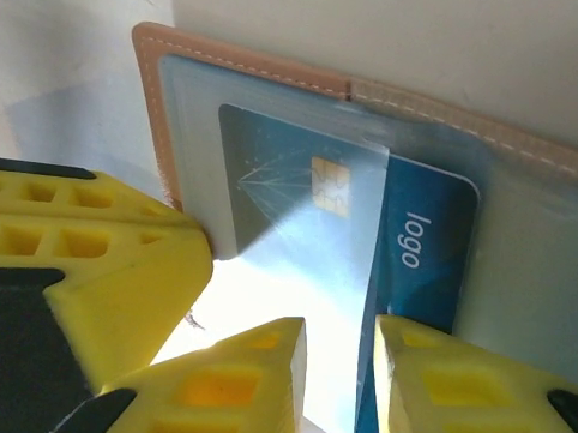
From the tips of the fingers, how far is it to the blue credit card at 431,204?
It measures 1.4 in.

